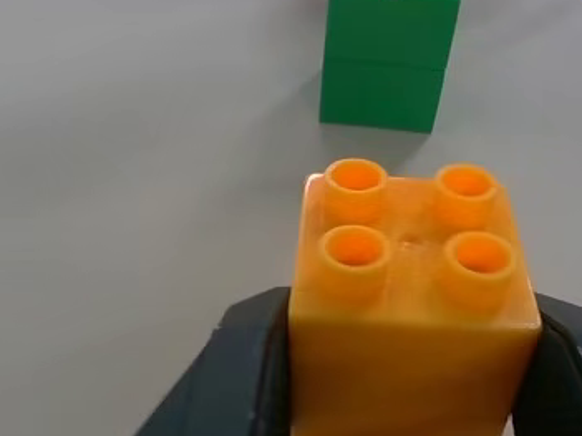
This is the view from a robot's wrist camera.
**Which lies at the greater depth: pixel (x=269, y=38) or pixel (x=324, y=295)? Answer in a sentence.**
Pixel (x=269, y=38) is more distant.

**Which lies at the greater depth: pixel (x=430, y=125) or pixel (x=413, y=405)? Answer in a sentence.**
Pixel (x=430, y=125) is more distant.

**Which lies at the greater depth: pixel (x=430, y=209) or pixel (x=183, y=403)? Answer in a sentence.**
Pixel (x=430, y=209) is more distant.

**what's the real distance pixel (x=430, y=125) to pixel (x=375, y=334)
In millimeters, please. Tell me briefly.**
107 mm

